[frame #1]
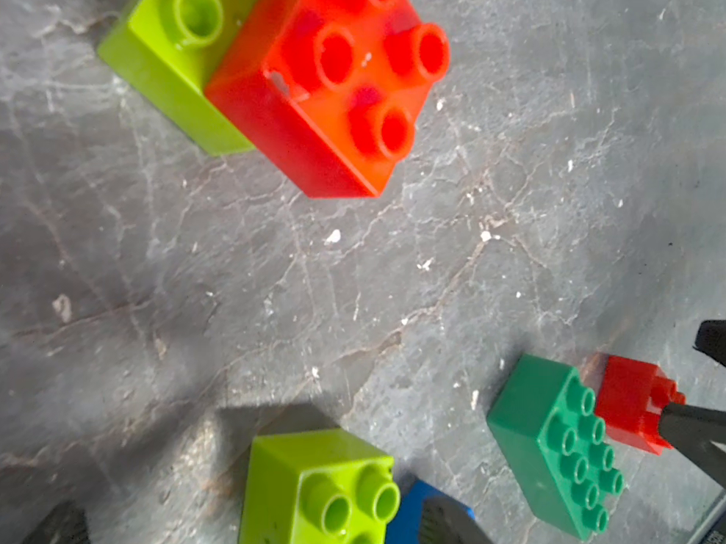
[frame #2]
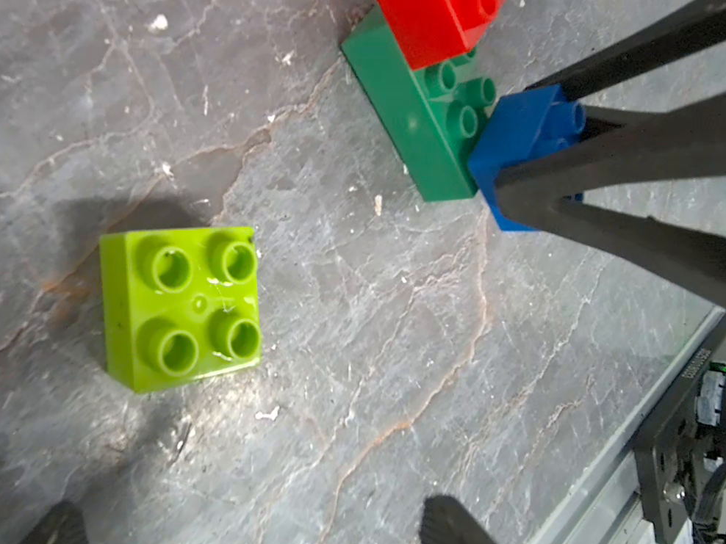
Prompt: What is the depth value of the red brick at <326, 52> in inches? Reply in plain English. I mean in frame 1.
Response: Close to 3.0 inches.

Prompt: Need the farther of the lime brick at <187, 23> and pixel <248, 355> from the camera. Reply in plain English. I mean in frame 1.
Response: I'd go with pixel <248, 355>.

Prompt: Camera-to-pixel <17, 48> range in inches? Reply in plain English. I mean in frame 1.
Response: 3.0 inches from the camera.

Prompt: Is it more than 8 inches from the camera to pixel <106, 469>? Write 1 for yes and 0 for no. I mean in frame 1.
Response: 0

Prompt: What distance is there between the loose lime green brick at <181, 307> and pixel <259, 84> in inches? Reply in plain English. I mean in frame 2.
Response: Close to 2.7 inches.

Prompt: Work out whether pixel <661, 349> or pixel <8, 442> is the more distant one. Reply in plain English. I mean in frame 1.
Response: Pixel <661, 349>, I'd say.

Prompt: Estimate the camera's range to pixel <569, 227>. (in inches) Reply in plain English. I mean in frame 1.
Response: Roughly 9.1 inches.

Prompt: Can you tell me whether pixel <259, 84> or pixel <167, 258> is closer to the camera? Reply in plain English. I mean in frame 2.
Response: The nearer one is pixel <167, 258>.

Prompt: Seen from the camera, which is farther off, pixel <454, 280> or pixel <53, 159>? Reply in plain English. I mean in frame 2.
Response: Pixel <454, 280> is deeper.

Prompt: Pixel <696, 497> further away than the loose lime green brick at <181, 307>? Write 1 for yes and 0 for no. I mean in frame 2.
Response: 1

